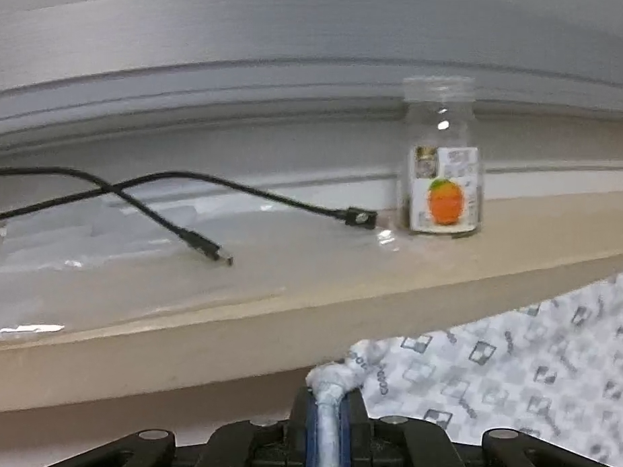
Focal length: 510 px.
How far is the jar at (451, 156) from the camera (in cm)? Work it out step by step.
Physical span ≈ 4.0 cm
Edge pixels: (406, 156), (480, 156)
Span in pixels = 480 - 406 = 74 px
Depth = focal length × physical span / span in pixels = 510 × 4.0 / 74 = 27.6 cm
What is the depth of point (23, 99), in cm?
21.9
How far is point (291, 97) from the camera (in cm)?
26.3
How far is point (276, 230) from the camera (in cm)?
27.3
